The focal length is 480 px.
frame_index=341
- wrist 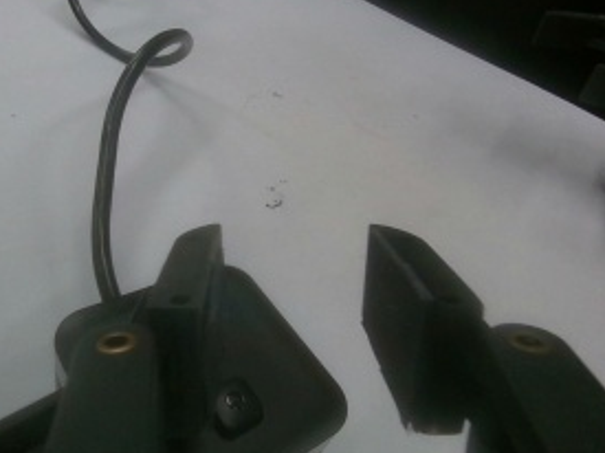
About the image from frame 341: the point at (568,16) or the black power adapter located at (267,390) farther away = point at (568,16)
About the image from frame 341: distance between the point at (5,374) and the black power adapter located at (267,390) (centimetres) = 10
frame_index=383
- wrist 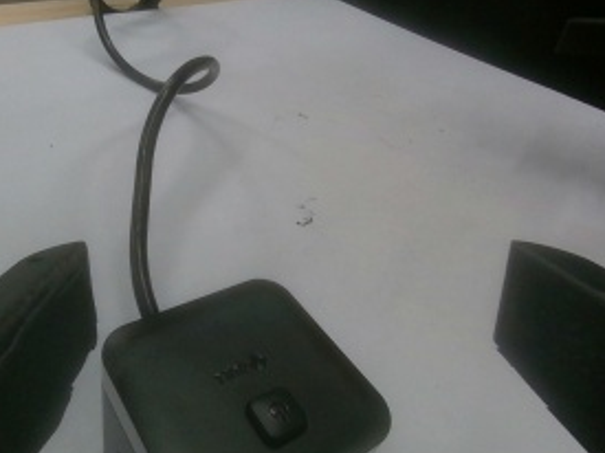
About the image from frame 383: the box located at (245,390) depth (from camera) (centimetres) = 12
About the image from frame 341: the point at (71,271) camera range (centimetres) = 19
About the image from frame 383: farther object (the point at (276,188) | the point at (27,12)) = point at (27,12)
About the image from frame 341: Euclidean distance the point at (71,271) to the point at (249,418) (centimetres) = 12
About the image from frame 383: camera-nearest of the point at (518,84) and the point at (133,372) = point at (133,372)
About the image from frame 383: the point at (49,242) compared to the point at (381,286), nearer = point at (49,242)
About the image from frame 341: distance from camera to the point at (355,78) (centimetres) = 43
